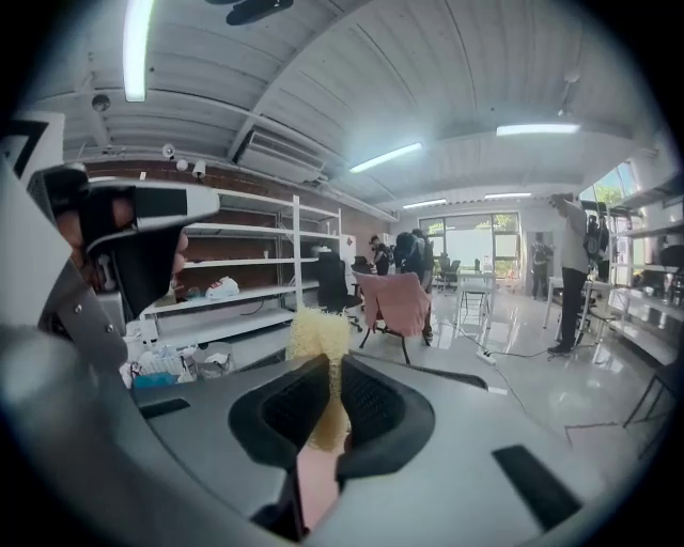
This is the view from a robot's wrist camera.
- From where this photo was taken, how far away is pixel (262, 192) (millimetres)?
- 2431 mm.
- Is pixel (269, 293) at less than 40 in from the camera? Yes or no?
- No.
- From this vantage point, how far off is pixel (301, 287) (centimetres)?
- 242.8 cm.
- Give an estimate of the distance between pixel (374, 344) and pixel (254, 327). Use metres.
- 1.573 m.
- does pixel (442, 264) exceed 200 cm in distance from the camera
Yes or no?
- Yes.
